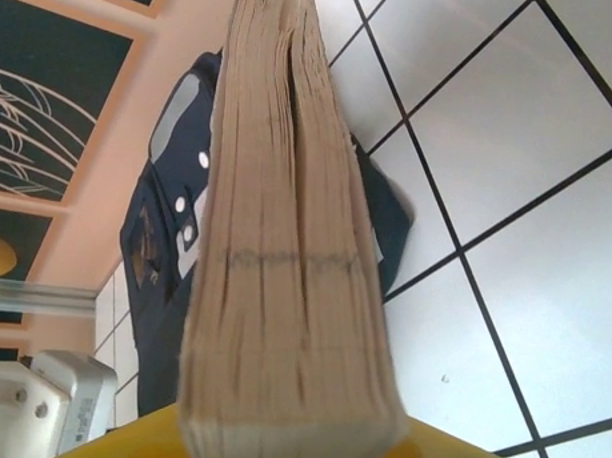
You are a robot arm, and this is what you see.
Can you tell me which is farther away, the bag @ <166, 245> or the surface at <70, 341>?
surface at <70, 341>
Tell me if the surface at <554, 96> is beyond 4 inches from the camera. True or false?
True.
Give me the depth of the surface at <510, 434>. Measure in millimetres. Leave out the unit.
259
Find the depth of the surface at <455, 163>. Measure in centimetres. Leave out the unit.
31.0
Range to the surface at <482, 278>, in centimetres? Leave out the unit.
28.4
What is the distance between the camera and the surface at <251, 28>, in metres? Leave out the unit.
0.087
